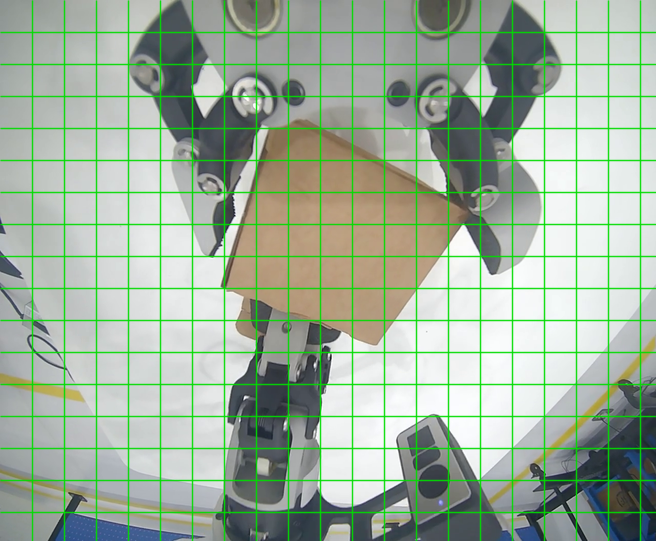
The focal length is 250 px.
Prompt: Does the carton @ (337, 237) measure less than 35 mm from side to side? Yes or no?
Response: No

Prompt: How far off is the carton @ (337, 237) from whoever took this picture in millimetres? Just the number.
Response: 102

